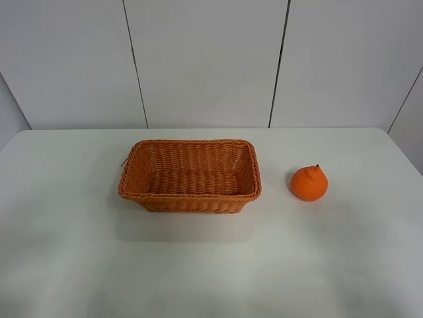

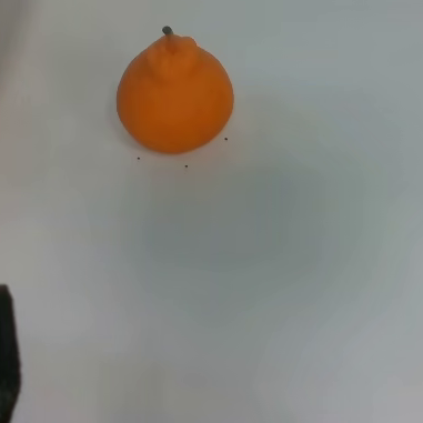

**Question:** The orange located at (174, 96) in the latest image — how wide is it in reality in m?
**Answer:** 0.077

